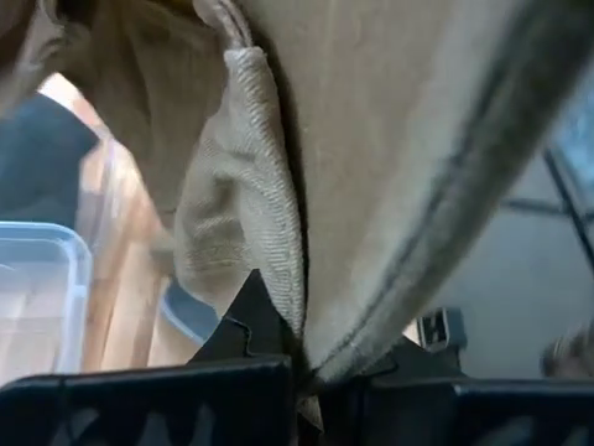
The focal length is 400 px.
> What is the true 3D distance from point (468, 200) to point (84, 217), in inches?
Roughly 19.2 inches
> What is the true 3D distance from point (333, 290) to point (103, 290), in inches?
Roughly 16.3 inches
> What is the true 3D distance from point (93, 328) to point (533, 312), in inches?
Roughly 70.2 inches
> Compute the depth of point (468, 200) in camera coordinates. (Unit: inches)
Roughly 2.1 inches
> Depth estimate for point (93, 328), please. (Unit: inches)
Roughly 15.7 inches
